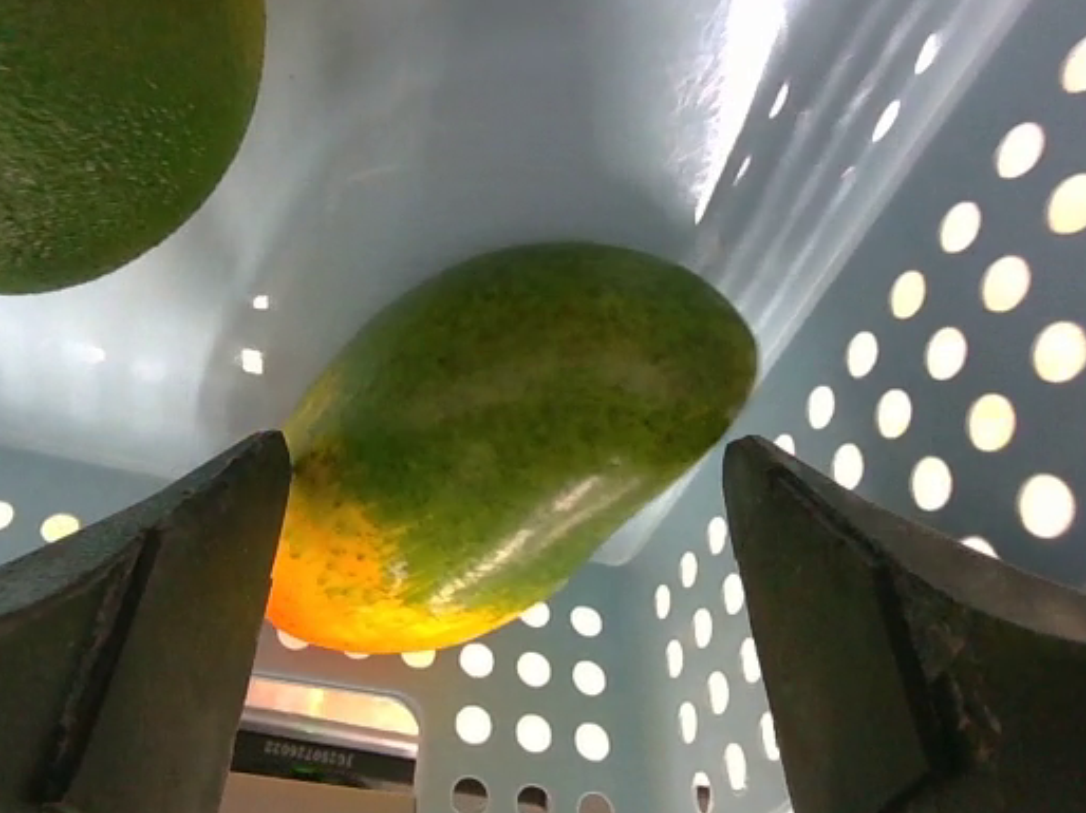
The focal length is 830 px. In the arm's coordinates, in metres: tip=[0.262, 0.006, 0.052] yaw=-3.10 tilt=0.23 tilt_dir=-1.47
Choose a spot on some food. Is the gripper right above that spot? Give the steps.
Food: at (531, 393)
Going straight down, the gripper lands at: (508, 457)
Error right in the image ≈ 0.005 m
Error up in the image ≈ 0.016 m
Image right, in the arm's axes = (cos(yaw), sin(yaw)) = (cos(-3.10), sin(-3.10)) = (-0.999, -0.042)
Image up, in the arm's axes = (-sin(yaw), cos(yaw)) = (0.042, -0.999)
Move = error right × image right + error up × image up = 0.005 × (-0.999, -0.042) + 0.016 × (0.042, -0.999) = (-0.004, -0.016) m
Target = tip + move = (0.262, 0.006) + (-0.004, -0.016) = (0.258, -0.010) m
Distance to move = √((-0.004)² + (-0.016)²) = 0.016 m
Lined up (within 0.02 m)? 0.016 < 0.02, so yes
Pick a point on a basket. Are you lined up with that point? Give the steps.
Basket: at (852, 81)
Going straight down, the gripper lands at: (508, 457)
Error right in the image ≈ 0.060 m
Error up in the image ≈ 0.056 m
Image right, in the arm's axes = (cos(yaw), sin(yaw)) = (cos(-3.10), sin(-3.10)) = (-0.999, -0.042)
Image up, in the arm's axes = (-sin(yaw), cos(yaw)) = (0.042, -0.999)
Move = error right × image right + error up × image up = 0.060 × (-0.999, -0.042) + 0.056 × (0.042, -0.999) = (-0.058, -0.058) m
Target = tip + move = (0.262, 0.006) + (-0.058, -0.058) = (0.204, -0.052) m
Distance to move = √((-0.058)² + (-0.058)²) = 0.082 m
Lined up (within 0.02 m)? 0.082 ≥ 0.02, so no
